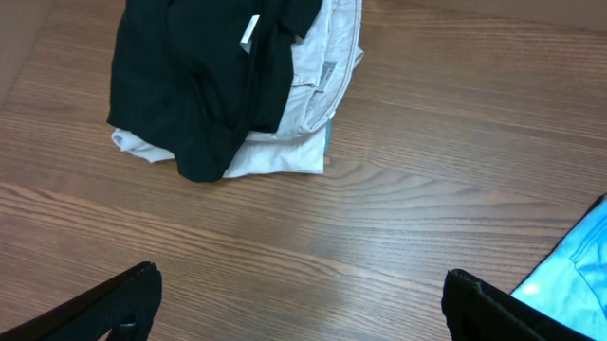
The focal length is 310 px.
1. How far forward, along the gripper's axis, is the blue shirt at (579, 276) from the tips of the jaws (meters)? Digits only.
0.19
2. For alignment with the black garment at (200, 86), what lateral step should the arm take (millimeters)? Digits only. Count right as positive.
-97
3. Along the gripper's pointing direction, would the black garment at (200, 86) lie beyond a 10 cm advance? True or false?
True.
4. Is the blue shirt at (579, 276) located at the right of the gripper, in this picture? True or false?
True.
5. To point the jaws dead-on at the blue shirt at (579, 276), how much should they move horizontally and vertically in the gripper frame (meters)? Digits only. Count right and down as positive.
(0.31, 0.19)
